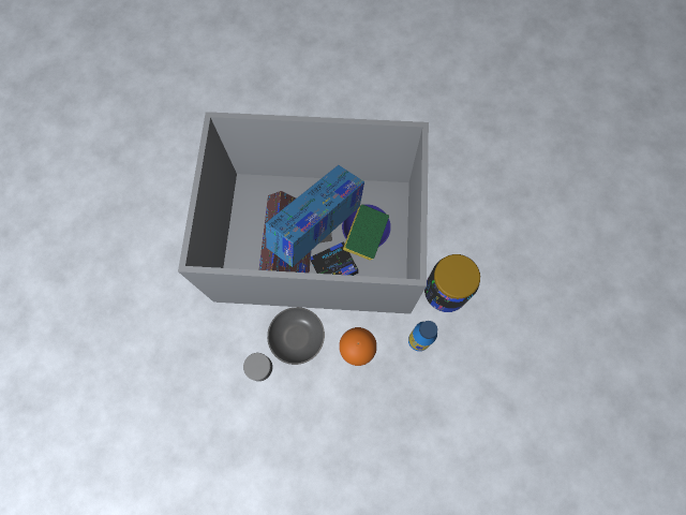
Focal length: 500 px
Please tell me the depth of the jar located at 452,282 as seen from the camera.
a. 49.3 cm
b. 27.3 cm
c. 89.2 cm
c
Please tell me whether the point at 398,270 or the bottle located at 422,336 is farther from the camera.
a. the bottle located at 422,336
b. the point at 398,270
b
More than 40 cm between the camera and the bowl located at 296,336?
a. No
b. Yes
b
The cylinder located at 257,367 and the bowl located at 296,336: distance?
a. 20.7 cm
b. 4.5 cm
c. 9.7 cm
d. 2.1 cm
c
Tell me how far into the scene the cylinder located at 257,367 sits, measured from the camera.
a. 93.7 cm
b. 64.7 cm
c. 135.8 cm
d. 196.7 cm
a
